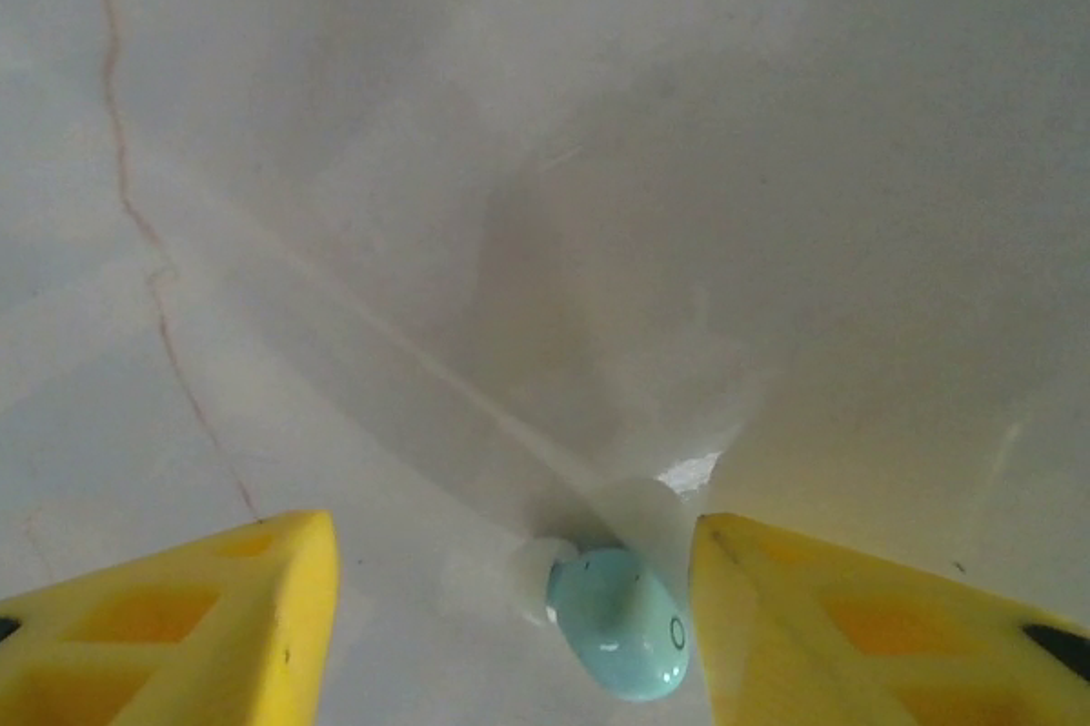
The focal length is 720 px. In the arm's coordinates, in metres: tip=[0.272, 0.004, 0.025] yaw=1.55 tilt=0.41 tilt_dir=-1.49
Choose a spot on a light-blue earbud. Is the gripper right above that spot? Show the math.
Light-blue earbud: at (621, 619)
Going straight down, the gripper lands at: (548, 486)
Error right in the picture ≈ 0.014 m
Error up in the picture ≈ -0.009 m
Picture right, in the arm's axes = (cos(yaw), sin(yaw)) = (cos(1.55), sin(1.55)) = (0.021, 1.000)
Picture up, in the arm's axes = (-sin(yaw), cos(yaw)) = (-1.000, 0.021)
Move = error right × picture right + error up × picture up = 0.014 × (0.021, 1.000) + (-0.009) × (-1.000, 0.021) = (0.009, 0.014) m
Target = tip + move = (0.272, 0.004) + (0.009, 0.014) = (0.281, 0.018) m
Length of the move = √(0.009² + 0.014²) = 0.017 m
Lined up (within 0.02 m)? 0.017 < 0.02, so yes
